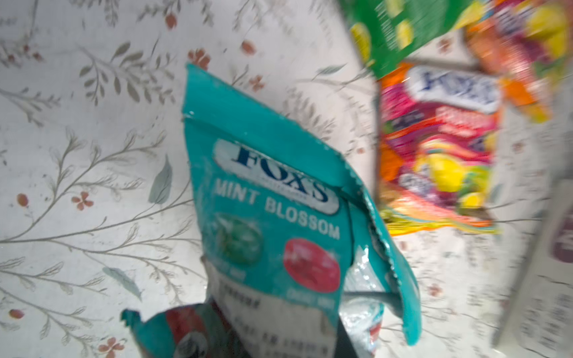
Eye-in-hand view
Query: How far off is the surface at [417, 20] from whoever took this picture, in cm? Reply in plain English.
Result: The distance from the camera to the surface at [417, 20] is 17.6 centimetres.
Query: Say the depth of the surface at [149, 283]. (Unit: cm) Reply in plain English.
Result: The range from the camera to the surface at [149, 283] is 17.6 centimetres.
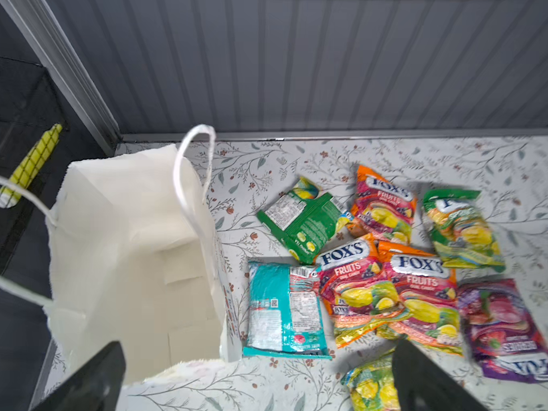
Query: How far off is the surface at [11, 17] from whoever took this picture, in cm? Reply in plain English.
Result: The distance from the camera to the surface at [11, 17] is 39.2 centimetres.
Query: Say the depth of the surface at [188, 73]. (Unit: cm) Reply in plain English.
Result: The range from the camera to the surface at [188, 73] is 54.7 centimetres.
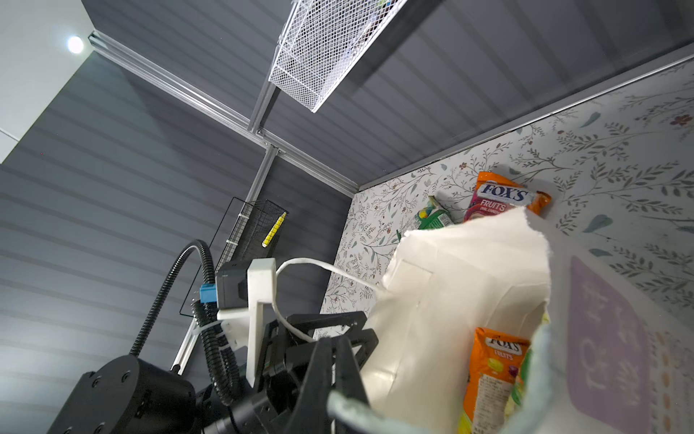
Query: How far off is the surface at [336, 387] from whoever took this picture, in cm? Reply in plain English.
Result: The distance from the camera to the surface at [336, 387] is 6.8 centimetres.
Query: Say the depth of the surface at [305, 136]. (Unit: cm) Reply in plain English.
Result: The range from the camera to the surface at [305, 136] is 83.6 centimetres.
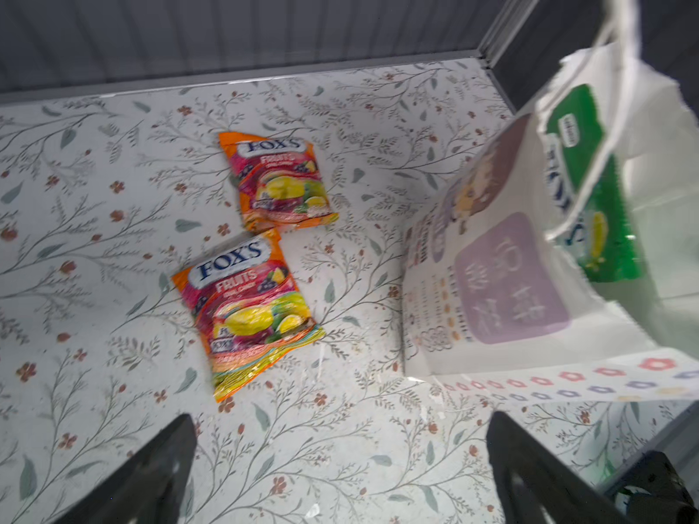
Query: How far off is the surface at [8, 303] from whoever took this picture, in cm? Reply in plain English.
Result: The distance from the camera to the surface at [8, 303] is 29.9 centimetres.
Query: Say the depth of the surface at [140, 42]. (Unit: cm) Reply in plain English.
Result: The range from the camera to the surface at [140, 42] is 41.4 centimetres.
